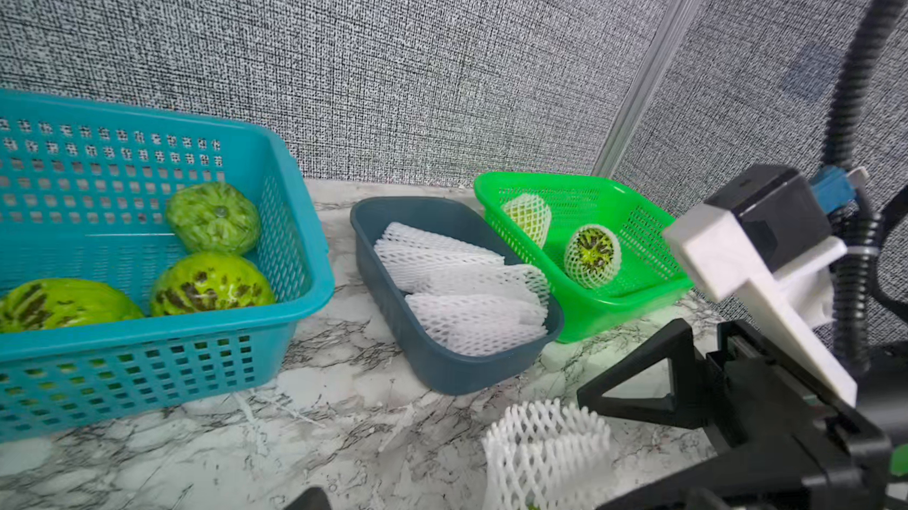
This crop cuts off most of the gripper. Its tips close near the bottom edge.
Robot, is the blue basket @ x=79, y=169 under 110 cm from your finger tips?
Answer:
Yes
